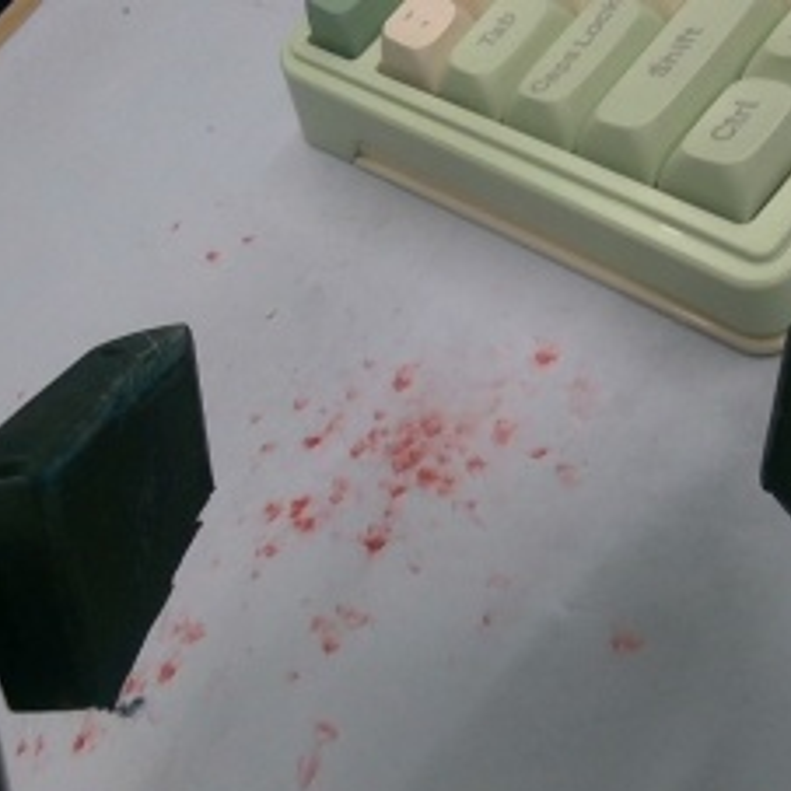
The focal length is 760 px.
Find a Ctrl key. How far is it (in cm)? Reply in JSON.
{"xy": [743, 148], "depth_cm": 12.1}
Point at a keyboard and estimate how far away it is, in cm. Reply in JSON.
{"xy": [698, 141], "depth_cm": 12.5}
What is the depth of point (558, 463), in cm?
14.3
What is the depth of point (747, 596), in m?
0.119
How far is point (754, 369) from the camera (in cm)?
13.5
